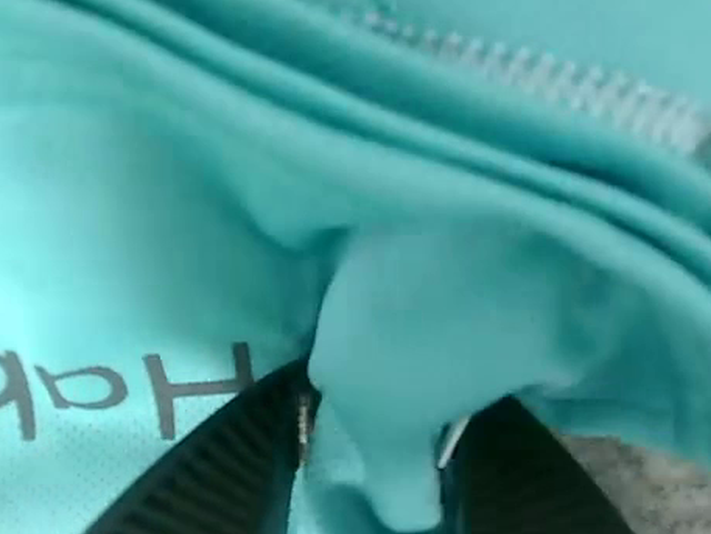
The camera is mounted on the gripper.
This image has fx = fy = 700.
Determine whether the spot at pixel (61, 511) is positioned at a distance of less than 9 cm from the camera.
A. Yes
B. No

B.

Out of the spot at pixel (699, 528) and the spot at pixel (392, 167), which one is the farther away?
A. the spot at pixel (392, 167)
B. the spot at pixel (699, 528)

B.

From this vantage point, how far off is the spot at pixel (637, 494)?
A. 8.0 cm
B. 13.6 cm
C. 39.1 cm
D. 23.1 cm

B.

What's the depth to the spot at pixel (136, 397)?
A. 12.8 cm
B. 4.1 cm
C. 7.2 cm

A.

